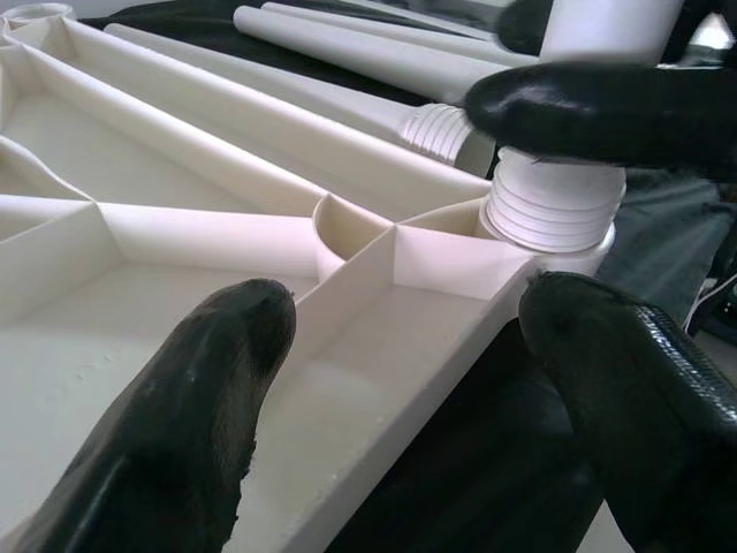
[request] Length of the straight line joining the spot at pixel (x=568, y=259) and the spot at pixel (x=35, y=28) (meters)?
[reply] ~0.411 m.
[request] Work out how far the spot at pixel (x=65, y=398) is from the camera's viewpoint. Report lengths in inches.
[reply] ~6.1 in.
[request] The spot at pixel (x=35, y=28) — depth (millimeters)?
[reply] ~346 mm.
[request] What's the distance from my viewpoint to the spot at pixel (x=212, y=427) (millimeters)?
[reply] ~62 mm.
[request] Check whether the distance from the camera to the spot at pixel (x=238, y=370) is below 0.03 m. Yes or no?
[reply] No.
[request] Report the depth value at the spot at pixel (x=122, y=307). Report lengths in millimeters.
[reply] ~182 mm.
